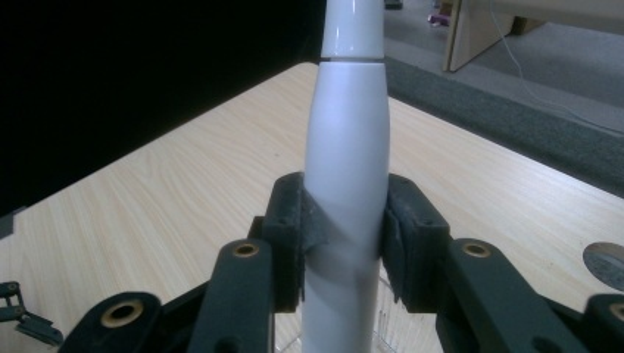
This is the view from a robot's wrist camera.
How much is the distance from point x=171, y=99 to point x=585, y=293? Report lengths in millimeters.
675
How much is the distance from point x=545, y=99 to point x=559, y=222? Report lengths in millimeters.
1289
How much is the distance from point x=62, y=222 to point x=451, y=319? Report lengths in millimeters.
506
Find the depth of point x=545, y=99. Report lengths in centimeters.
131.9
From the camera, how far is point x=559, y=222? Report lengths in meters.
0.320
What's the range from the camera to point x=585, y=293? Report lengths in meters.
0.273
